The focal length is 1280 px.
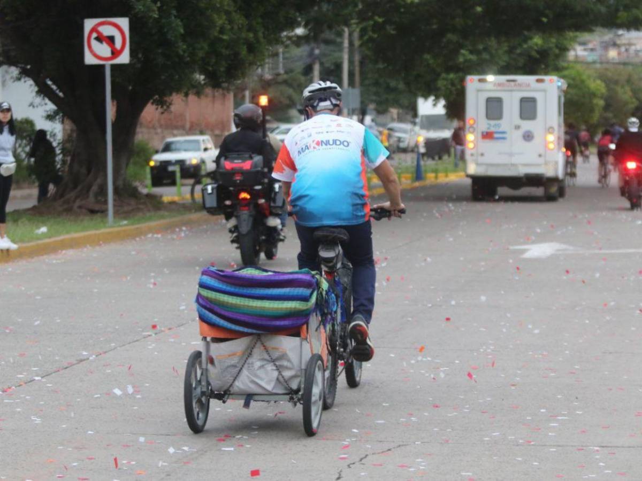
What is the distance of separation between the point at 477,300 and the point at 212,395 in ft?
18.5

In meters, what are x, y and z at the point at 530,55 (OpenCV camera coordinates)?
(8.88, -7.82, 54.06)

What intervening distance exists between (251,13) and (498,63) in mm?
32829

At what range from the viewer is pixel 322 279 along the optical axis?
22.3ft

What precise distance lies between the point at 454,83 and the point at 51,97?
4032 cm

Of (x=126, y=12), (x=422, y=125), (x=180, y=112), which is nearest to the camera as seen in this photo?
(x=126, y=12)

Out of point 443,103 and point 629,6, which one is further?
point 443,103

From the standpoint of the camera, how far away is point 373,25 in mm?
30688

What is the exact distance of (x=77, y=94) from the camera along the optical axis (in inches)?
858

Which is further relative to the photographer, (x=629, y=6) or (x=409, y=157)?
(x=409, y=157)

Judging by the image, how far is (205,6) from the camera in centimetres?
1928

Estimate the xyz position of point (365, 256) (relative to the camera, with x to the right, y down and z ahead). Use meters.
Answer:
(0.25, 0.09, 7.35)

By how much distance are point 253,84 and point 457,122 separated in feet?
38.1

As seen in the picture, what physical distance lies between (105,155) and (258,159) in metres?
8.81

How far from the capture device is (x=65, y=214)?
69.3 ft

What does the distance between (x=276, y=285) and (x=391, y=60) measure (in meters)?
26.8

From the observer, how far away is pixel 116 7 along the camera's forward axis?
20.3 metres

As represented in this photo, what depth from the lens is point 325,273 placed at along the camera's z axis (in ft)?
23.4

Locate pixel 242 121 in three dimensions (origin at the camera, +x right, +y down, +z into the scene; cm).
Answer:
(-87, -131, 1405)

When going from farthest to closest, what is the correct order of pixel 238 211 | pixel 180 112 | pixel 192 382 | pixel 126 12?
pixel 180 112, pixel 126 12, pixel 238 211, pixel 192 382

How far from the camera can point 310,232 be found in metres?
7.15

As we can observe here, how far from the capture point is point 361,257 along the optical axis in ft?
24.1
